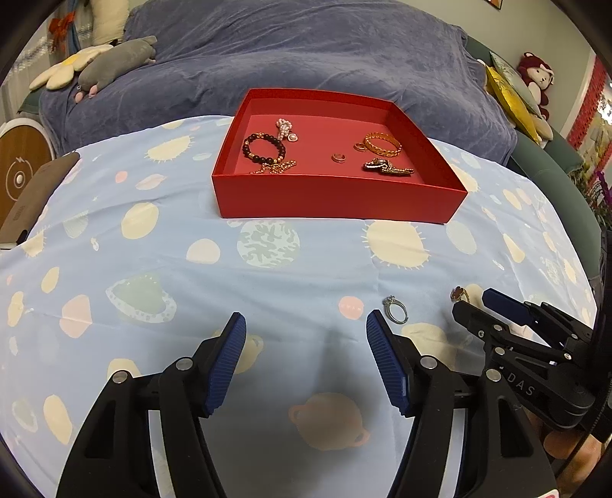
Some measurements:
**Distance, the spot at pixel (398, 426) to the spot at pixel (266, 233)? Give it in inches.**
7.2

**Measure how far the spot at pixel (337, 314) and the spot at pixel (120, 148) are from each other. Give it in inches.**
15.5

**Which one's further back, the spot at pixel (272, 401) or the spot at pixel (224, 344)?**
spot at pixel (272, 401)

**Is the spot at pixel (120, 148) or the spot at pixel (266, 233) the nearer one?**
spot at pixel (266, 233)

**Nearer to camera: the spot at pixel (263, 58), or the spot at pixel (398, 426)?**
spot at pixel (398, 426)

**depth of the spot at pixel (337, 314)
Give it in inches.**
6.6

